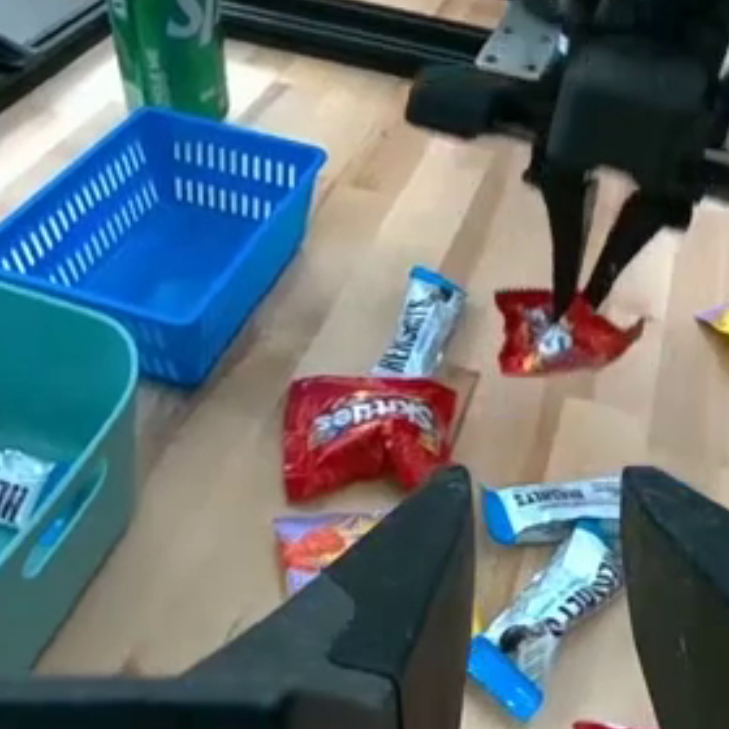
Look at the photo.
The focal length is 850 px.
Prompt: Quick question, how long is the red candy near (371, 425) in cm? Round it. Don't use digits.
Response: seven centimetres

